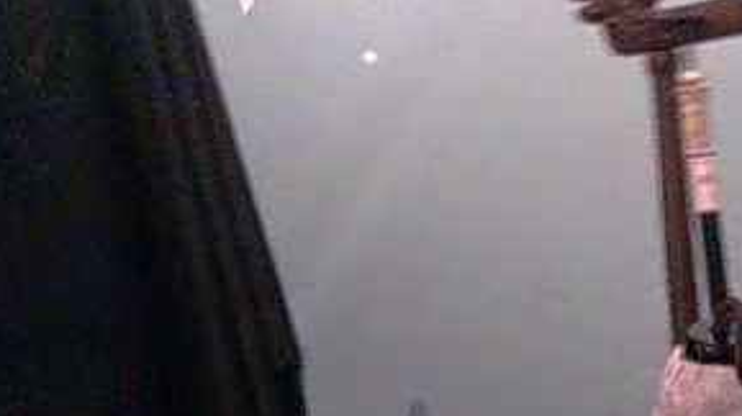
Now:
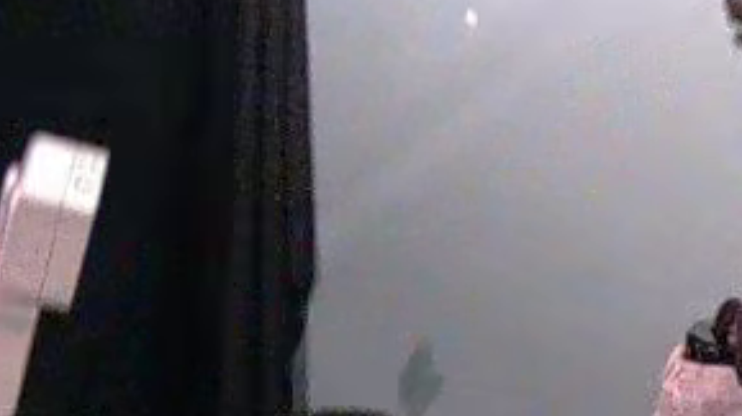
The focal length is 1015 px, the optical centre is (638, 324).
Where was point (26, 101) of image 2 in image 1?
out of view
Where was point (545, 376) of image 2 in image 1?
[535, 409]
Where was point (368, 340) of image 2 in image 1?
[364, 408]
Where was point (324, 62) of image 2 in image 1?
[252, 138]
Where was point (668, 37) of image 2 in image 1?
[561, 26]
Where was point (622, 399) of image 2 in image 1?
out of view
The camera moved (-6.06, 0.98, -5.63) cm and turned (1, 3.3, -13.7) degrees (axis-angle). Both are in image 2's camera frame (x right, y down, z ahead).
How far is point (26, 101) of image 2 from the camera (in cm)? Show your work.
Same point in image 1: out of view, so can't triangulate
Depth by eye ≈ 89.8 cm
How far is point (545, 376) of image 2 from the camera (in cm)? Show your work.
Same point in image 1: (535, 409)
Lens distortion: small
Corrected for the turn = (535, 409) rotated by (-1, -3.3, 13.7) degrees = (456, 393)
Parallax in x = 456 - 545 = -89 px
Pixels from centre = 456 - 638 = -182 px
Depth = (focal length × move right - pixels from centre × move ahead) / parallax = (1015 × (-6.06) - (-182) × (-5.63)) / (-89) = (-6150.9 - 1024.66) / (-89) = -7175.56 / (-89) = 80.6 cm
